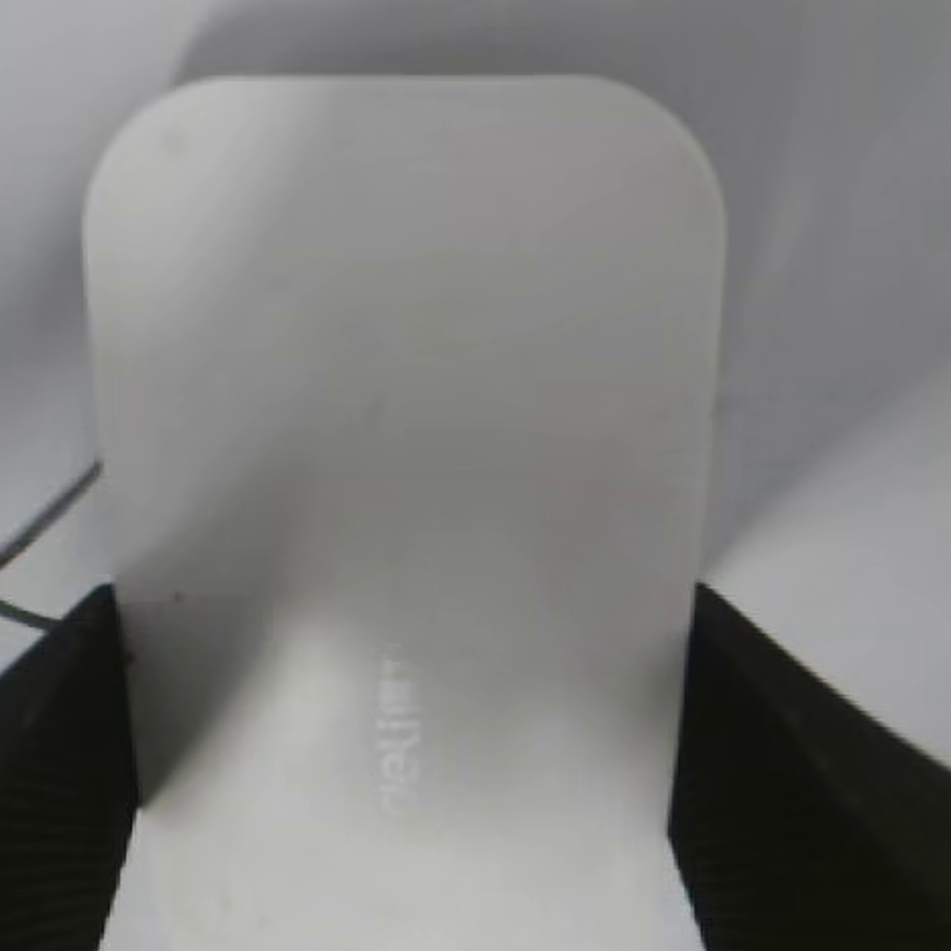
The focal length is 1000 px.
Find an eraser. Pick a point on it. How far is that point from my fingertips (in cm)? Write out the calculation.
Where the fingertips would meet: pixel (398, 649), depth ≈ 12.1 cm
Eraser: pixel (404, 459), depth ≈ 10.4 cm
Forward = object depth − fingertip depth = 10.4 − 12.1 = -1.7 cm
Right of the fingertips ≈ 0.1 cm
Down from the fingertips ≈ -2.3 cm
Total distance = √(forward² + right² + down²) = √((-1.7)² + 0.1² + (-2.3)²) = 2.9 cm
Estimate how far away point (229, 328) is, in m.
0.099
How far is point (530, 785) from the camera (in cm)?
11.5
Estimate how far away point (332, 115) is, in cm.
9.3
